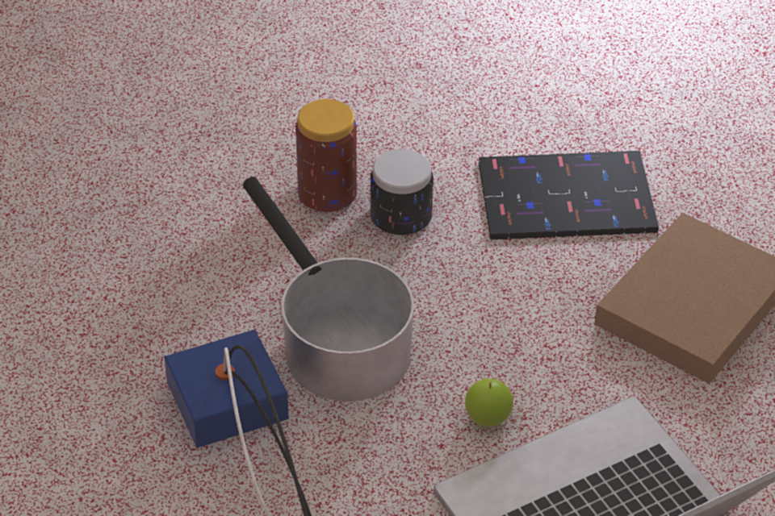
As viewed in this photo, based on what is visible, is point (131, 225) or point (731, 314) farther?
point (131, 225)

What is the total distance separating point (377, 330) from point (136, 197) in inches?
17.14

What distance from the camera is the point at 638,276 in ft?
8.11

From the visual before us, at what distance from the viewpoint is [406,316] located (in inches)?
94.80

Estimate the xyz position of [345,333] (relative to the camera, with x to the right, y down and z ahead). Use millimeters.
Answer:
(-56, 100, 2443)

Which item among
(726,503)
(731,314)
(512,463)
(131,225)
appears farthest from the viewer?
(131,225)

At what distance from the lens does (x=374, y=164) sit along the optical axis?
254.6 centimetres

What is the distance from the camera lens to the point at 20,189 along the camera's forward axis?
8.674 feet

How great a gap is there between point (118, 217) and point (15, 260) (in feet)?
0.52

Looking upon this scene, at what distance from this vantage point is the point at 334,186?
2574 millimetres

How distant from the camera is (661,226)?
259.8cm

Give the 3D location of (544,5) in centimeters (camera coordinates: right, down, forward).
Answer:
(25.3, -40.9, 296.3)

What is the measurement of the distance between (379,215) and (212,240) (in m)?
0.24

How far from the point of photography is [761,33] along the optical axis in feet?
9.56

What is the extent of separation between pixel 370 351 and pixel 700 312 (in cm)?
45.5

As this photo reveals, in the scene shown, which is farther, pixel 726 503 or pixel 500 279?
pixel 500 279

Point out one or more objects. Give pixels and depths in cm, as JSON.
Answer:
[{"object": "jar", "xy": [401, 192], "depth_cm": 252.1}, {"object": "book", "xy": [567, 195], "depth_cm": 262.7}]

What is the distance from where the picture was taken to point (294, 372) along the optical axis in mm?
2380
